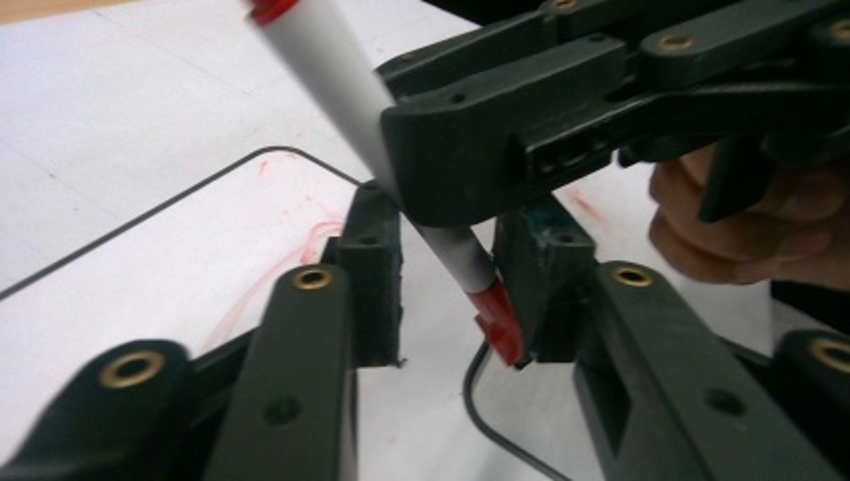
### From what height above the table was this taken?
It's 0.155 metres up.

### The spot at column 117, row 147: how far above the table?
It's 0.000 metres up.

